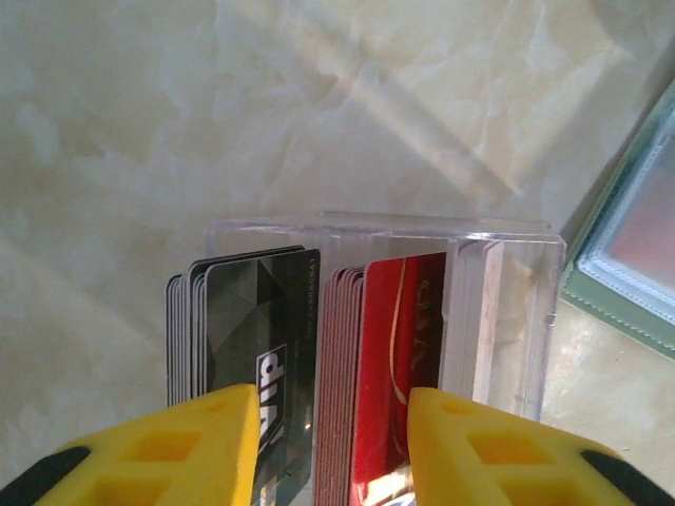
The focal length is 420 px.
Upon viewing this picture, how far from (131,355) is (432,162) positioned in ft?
0.51

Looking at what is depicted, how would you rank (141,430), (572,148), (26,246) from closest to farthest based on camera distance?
(141,430) → (572,148) → (26,246)

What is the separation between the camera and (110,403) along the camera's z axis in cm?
18.8

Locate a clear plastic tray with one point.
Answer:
(529,317)

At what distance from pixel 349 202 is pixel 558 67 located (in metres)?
0.09

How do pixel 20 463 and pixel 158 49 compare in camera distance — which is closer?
pixel 158 49

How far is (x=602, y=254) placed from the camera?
0.508ft

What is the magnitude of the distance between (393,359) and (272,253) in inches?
1.86

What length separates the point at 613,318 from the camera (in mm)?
163

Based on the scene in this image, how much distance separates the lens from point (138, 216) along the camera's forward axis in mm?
176

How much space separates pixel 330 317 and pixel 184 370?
38 mm

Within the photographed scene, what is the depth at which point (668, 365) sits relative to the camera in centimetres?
16.5

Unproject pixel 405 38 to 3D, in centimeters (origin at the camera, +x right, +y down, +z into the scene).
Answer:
(2.9, -8.4, 15.8)

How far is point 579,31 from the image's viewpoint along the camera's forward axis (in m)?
0.15

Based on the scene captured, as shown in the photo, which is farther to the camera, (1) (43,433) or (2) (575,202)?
(1) (43,433)

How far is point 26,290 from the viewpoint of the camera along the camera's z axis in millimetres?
185

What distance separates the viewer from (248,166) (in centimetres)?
16.9

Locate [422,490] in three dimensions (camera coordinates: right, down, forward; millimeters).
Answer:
(18, 47, 83)
